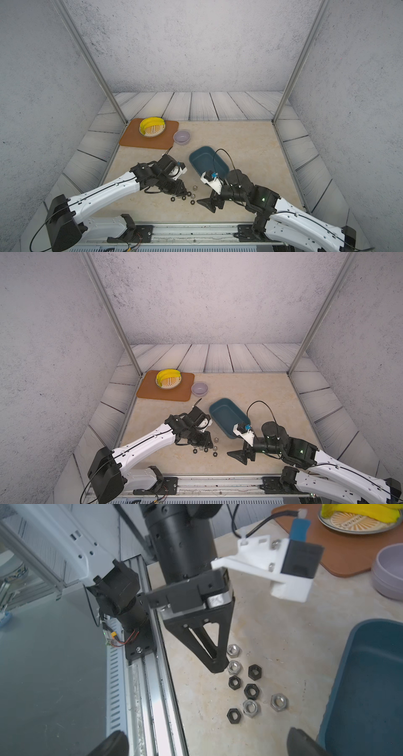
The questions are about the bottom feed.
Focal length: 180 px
> The box at 398,695: less than 0.5 metres from camera? (Y/N)
Y
> Given the nuts at 251,690 and point 226,622, return the one closer to the camera.
Point 226,622
> Estimate the camera's range to point 377,576. Answer in m.
0.329 metres
> Estimate, in the real 3D scene, the distance from the box at 398,695 to point 377,576. Answer in m.
0.205 metres
